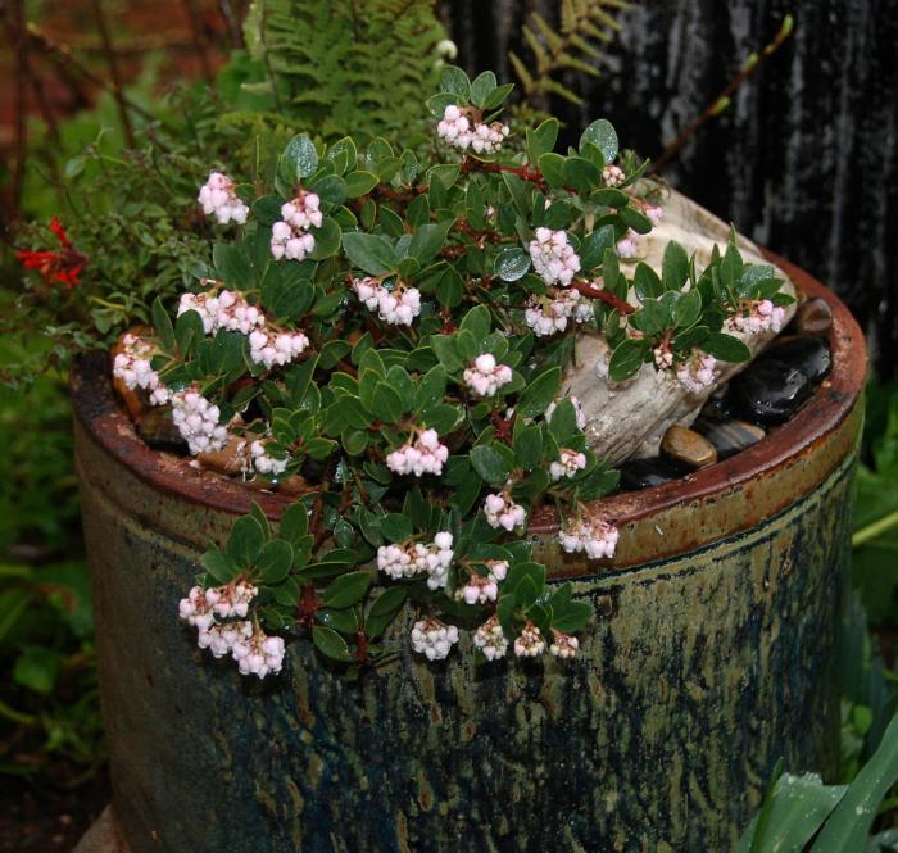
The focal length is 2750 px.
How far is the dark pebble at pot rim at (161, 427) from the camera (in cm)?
133.8
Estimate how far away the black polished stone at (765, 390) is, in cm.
135.5
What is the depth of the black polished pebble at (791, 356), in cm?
138.4
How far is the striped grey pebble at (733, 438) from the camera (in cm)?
134.2
